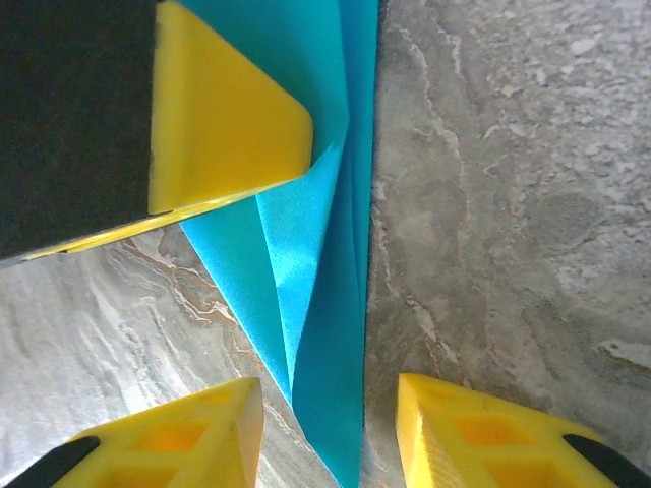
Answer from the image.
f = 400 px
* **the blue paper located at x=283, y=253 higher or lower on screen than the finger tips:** Higher.
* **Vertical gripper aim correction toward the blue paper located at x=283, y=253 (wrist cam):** Up.
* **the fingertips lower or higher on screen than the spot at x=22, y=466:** Higher.
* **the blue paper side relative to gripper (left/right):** Left.
